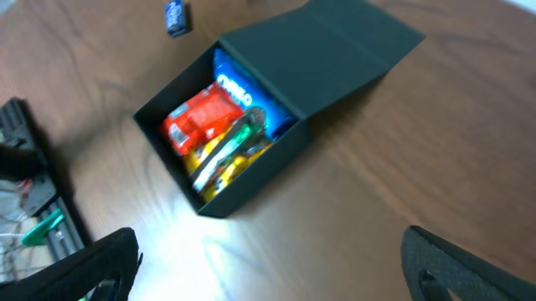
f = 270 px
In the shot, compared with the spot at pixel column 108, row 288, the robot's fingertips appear higher.
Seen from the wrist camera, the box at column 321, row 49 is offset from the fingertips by 8.4 cm right.
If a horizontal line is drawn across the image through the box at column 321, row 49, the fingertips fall below it.
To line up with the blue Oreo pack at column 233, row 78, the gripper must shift left.
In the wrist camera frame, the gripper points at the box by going up.
